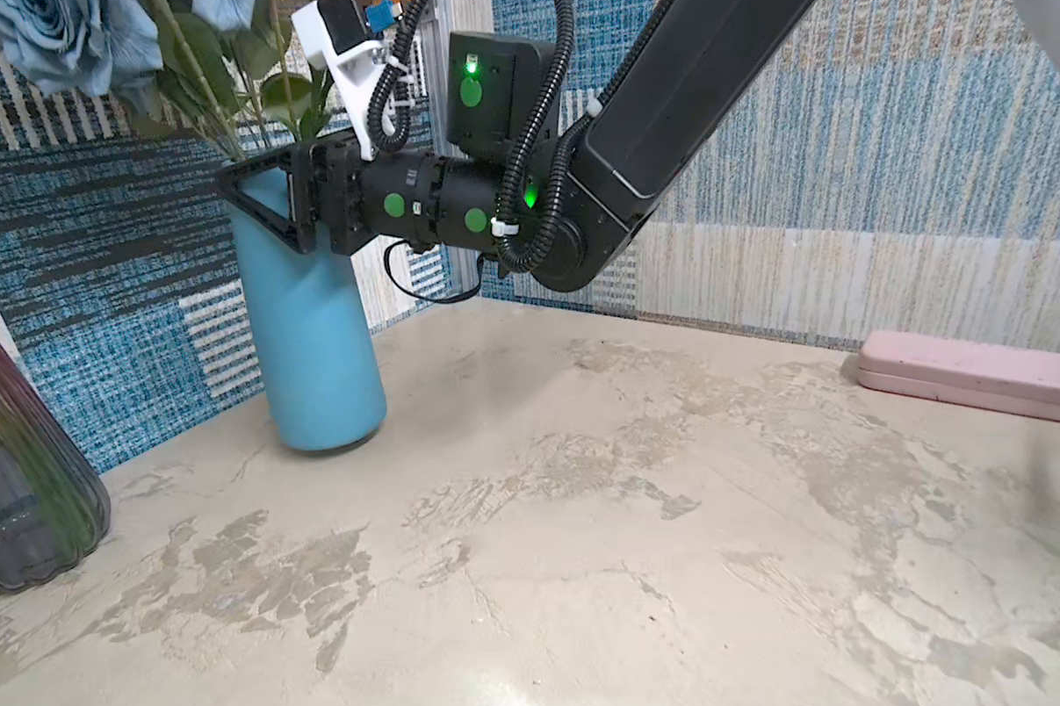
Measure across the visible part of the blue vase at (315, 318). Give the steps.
Actual size ≈ 9.0 cm
Edge pixels: (252, 335), (362, 307)
Apparent size = sqrt((362 - 252)^2 + (335 - 307)^2) = 114 px
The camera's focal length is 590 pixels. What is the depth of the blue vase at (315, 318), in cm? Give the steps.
Depth = focal length * actual size / apparent size = 590 * 9.0 / 114 = 46.6 cm
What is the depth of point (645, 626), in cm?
33.4
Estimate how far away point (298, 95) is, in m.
0.442
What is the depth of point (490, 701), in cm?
30.4
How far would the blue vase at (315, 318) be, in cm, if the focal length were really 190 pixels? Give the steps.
Depth = focal length * actual size / apparent size = 190 * 9.0 / 114 = 15.0 cm
